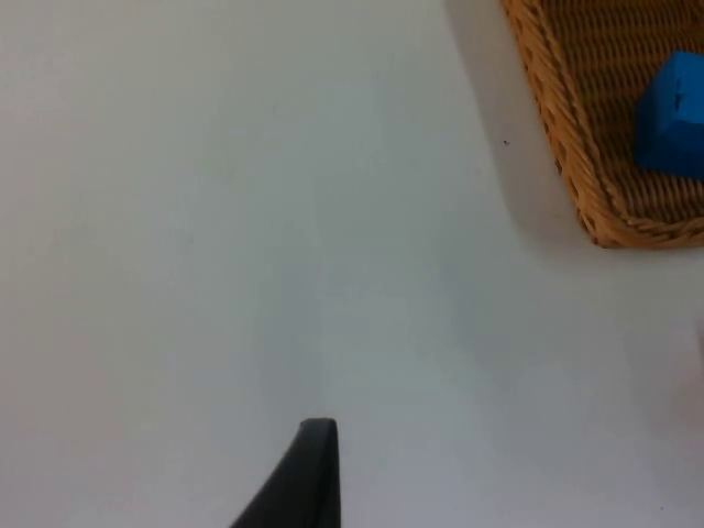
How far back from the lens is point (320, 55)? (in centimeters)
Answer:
46.1cm.
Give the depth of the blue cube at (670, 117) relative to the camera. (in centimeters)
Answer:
38.4cm.
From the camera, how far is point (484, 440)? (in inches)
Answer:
14.5in.
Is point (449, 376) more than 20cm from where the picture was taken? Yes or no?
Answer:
Yes.
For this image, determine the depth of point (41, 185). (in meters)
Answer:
0.407m.
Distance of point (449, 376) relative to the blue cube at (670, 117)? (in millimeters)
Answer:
192mm.
